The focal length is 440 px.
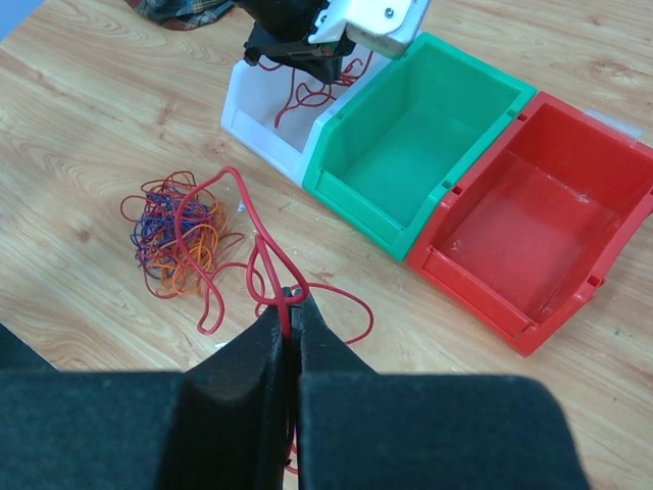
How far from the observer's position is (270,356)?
8.6 cm

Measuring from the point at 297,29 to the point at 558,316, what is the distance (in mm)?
281

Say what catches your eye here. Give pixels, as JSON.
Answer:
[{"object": "red cable", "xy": [247, 218]}]

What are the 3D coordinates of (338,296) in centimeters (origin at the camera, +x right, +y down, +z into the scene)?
(1.1, 4.7, 40.2)

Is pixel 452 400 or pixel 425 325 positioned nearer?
pixel 452 400

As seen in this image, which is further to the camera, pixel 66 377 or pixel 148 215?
pixel 148 215

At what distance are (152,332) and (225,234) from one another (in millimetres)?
116

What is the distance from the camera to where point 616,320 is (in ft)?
1.207

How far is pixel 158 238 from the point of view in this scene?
1.332 feet

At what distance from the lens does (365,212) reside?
38.7 centimetres

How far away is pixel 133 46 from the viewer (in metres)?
0.572

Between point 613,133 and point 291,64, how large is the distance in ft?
0.902

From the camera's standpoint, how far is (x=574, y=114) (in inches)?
14.15

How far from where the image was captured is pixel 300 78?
1.582 ft

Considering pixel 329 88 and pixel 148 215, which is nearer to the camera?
pixel 148 215

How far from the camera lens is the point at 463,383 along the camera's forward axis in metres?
0.033

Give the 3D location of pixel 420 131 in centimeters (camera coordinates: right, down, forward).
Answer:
(9.9, -11.9, 46.1)

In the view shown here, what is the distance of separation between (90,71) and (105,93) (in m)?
0.051
